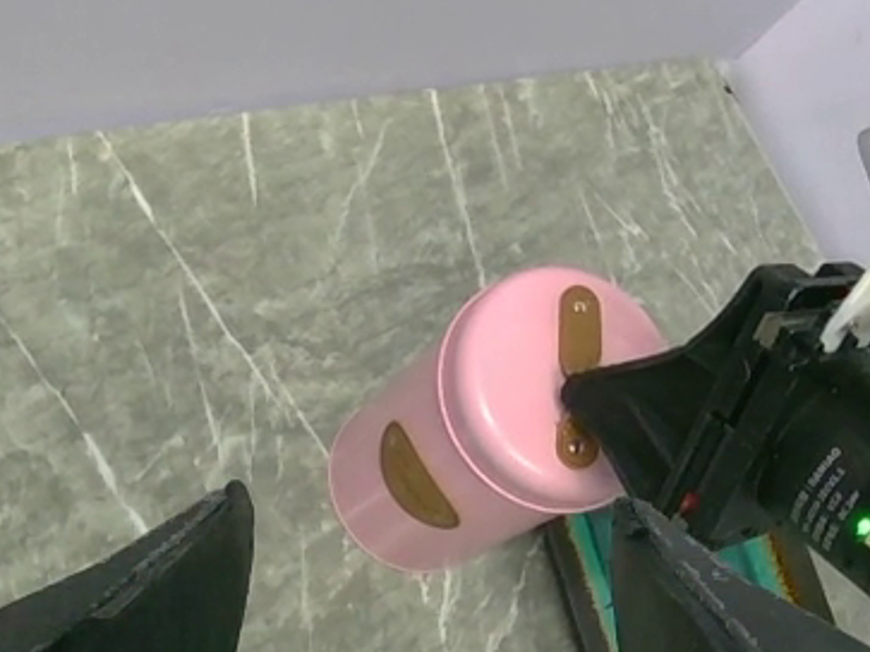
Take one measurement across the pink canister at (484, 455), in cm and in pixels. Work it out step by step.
True size ≈ 19.0 cm
Opposite edges: (380, 558), (638, 305)
Apparent size = √((638 − 380)² + (558 − 305)²) = 361 px
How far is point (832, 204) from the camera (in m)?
0.87
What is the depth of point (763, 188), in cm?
82.7
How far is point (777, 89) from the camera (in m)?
0.88
